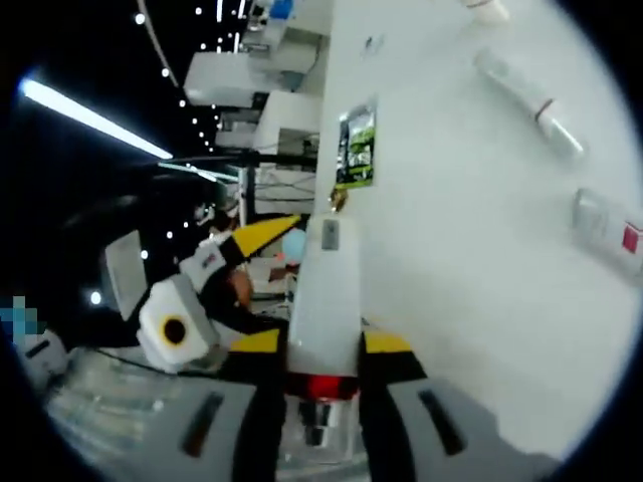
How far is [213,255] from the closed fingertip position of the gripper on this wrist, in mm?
116

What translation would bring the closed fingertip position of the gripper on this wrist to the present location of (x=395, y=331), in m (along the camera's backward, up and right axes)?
(-0.115, -0.066, 0.083)

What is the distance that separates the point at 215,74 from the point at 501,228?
16.106 ft

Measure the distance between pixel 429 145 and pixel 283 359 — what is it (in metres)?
0.233

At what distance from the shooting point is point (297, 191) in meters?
1.904

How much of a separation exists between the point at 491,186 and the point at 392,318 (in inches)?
7.81

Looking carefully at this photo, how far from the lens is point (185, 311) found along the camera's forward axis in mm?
146

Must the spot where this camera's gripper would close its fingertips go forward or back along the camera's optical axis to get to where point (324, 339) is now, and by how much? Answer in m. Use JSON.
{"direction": "back", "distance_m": 0.032}

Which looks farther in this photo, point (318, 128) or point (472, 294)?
point (318, 128)

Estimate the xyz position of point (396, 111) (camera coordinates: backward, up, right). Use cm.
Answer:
(-23.3, 17.1, 9.9)

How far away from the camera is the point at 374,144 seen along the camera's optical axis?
0.285 m

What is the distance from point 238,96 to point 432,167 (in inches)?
192.08

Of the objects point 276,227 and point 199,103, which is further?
point 199,103

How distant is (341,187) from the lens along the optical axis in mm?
383

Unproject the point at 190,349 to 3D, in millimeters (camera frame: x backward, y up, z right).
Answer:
(-141, -99, -118)

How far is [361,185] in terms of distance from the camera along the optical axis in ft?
1.050

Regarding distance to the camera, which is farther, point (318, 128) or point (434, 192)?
point (318, 128)

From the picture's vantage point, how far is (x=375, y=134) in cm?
28.2

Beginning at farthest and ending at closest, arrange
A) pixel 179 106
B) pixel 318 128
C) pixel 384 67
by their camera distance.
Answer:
pixel 179 106 → pixel 318 128 → pixel 384 67

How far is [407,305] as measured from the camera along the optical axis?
8.99 inches

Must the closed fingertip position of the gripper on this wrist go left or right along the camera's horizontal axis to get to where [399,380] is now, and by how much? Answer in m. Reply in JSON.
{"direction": "right", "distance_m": 0.017}

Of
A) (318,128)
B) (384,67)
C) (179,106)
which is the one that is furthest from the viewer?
(179,106)

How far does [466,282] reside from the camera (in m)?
0.156

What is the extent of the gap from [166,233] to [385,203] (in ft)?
15.597

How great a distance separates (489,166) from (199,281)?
10.78 inches

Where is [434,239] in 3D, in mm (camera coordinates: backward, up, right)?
(-194, -1, 114)

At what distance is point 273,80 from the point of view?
10.482 ft
